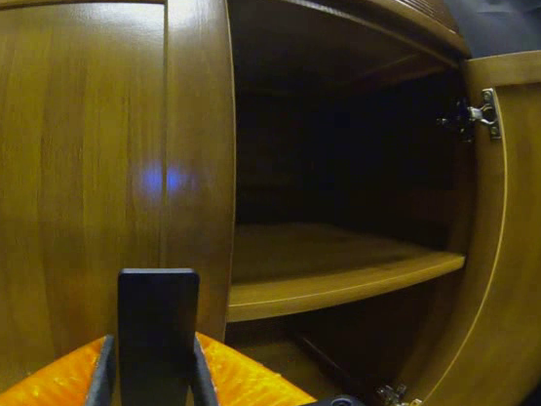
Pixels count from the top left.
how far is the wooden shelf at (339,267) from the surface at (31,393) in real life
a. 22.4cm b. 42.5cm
a
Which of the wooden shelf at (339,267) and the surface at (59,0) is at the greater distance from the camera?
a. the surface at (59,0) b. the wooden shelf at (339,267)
b
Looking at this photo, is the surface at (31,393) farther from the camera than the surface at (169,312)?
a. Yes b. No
b
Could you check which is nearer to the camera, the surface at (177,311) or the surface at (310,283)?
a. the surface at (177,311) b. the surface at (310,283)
a
